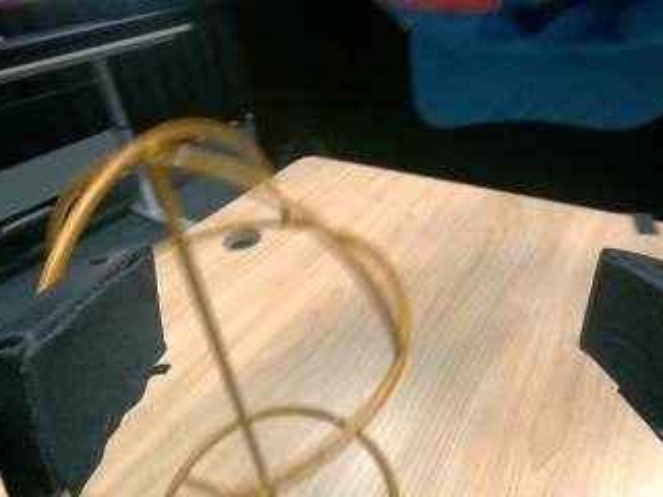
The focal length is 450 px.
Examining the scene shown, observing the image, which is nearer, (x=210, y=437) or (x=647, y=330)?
(x=647, y=330)

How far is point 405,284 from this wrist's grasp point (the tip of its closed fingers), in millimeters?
363

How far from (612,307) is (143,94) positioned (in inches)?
95.62

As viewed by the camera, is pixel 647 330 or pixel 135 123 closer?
pixel 647 330

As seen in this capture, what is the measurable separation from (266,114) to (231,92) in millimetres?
1133

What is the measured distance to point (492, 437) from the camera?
0.320 metres

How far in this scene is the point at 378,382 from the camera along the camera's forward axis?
37.1cm

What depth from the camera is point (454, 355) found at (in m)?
0.386

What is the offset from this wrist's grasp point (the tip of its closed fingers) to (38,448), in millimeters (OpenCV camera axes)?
(-49, 20, -53)

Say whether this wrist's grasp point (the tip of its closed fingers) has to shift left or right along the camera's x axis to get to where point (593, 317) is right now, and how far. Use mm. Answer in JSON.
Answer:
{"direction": "right", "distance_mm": 43}

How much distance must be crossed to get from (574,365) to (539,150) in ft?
3.161

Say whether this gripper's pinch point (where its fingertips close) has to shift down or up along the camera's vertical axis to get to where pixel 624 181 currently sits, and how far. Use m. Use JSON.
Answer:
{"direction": "up", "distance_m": 0.163}

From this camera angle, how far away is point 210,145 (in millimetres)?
2383

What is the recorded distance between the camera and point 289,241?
22.05 inches

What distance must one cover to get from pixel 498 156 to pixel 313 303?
1.024 m

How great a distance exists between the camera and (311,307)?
0.454 metres

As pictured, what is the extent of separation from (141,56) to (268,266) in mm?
2020

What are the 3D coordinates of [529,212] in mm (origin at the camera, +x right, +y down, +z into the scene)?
(246, -45, 560)

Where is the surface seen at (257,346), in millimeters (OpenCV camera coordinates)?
(-68, 91, 416)

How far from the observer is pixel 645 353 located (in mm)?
77

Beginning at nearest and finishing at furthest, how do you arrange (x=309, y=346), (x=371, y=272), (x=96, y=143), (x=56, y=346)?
1. (x=56, y=346)
2. (x=309, y=346)
3. (x=371, y=272)
4. (x=96, y=143)

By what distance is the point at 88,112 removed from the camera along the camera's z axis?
1858mm

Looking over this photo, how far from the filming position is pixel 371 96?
1525mm

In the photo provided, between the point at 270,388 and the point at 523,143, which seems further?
the point at 523,143

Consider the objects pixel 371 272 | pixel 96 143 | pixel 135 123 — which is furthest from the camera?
pixel 135 123

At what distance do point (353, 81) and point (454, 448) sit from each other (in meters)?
1.424

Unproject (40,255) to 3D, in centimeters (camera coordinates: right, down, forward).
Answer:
(-114.6, 2.9, 174.3)
